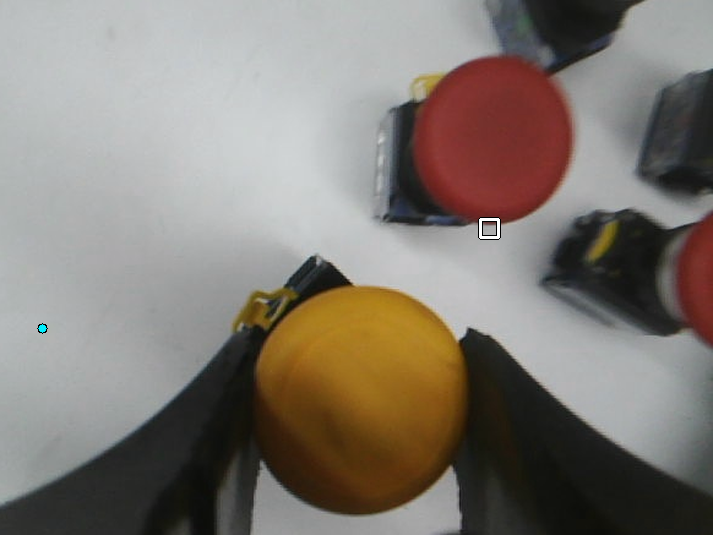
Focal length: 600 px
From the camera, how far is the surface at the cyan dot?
about 197 millimeters
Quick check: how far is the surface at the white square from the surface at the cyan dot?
about 155 millimeters
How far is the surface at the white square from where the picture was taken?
about 218 millimeters
